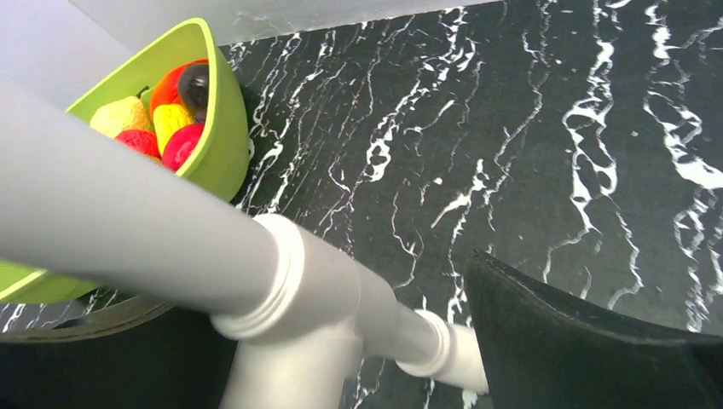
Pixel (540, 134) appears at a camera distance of 270 mm.
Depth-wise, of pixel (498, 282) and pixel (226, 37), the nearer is pixel (498, 282).
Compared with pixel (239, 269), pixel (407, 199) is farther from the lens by 215 mm.
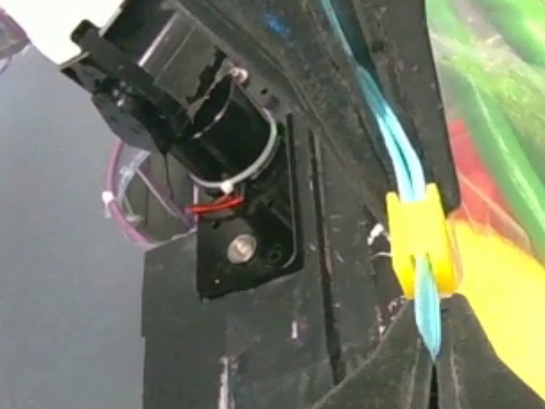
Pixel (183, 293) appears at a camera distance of 506 mm.
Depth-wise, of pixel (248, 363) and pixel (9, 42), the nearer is pixel (248, 363).
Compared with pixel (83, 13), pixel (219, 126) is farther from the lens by 67 mm.
